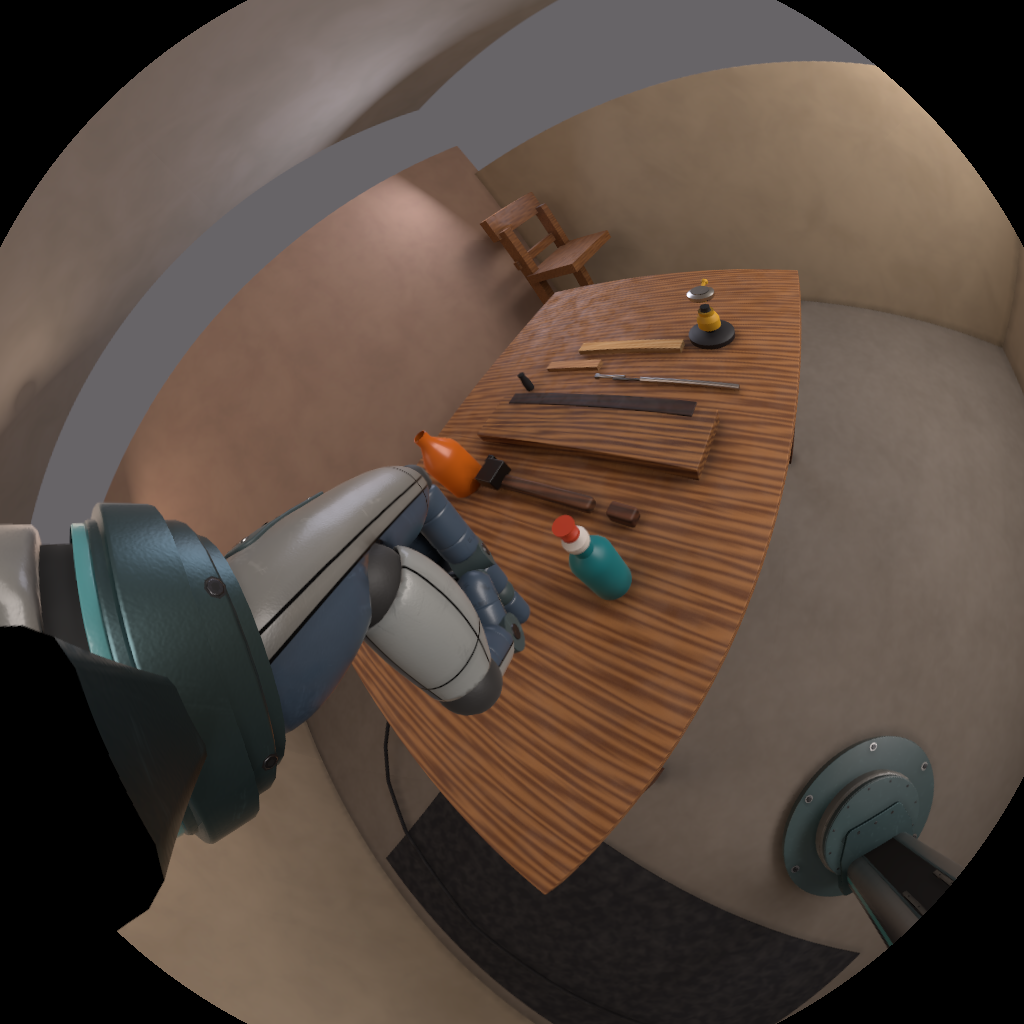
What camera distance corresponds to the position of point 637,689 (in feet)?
1.244

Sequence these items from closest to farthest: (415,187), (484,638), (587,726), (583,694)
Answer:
1. (484,638)
2. (587,726)
3. (583,694)
4. (415,187)

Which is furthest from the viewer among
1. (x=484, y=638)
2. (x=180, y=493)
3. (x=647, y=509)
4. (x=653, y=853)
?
(x=180, y=493)

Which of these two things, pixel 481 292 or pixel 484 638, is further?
pixel 481 292

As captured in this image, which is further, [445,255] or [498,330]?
[498,330]

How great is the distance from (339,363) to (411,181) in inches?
55.51

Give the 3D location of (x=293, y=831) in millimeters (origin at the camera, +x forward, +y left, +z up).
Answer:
(918, 1054, -1542)

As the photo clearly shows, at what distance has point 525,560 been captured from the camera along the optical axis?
591 millimetres

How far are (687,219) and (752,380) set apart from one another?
1911mm

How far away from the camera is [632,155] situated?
1.170 m

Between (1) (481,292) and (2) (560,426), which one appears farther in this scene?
(1) (481,292)

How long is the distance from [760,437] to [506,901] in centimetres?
168.4

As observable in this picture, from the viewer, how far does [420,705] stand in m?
0.543

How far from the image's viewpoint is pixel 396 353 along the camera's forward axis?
1891mm

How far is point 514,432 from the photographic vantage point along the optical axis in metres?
0.755

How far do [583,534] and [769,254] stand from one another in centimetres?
232.1

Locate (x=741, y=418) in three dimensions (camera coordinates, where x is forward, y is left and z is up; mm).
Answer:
(481, -385, 157)

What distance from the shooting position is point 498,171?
5.437ft

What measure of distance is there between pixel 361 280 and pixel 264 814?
2.911m

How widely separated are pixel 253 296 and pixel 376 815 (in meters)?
2.785

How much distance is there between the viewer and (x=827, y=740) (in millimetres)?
564

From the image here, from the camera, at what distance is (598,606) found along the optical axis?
0.473m

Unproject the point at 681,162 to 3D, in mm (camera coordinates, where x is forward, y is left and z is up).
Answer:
(1062, -952, 1963)
